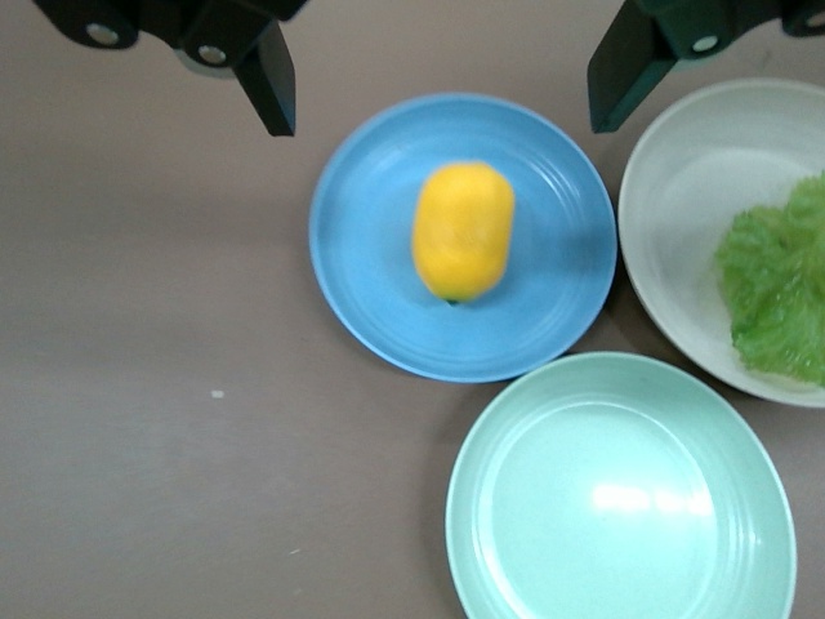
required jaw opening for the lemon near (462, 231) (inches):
2.2
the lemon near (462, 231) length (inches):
3.2
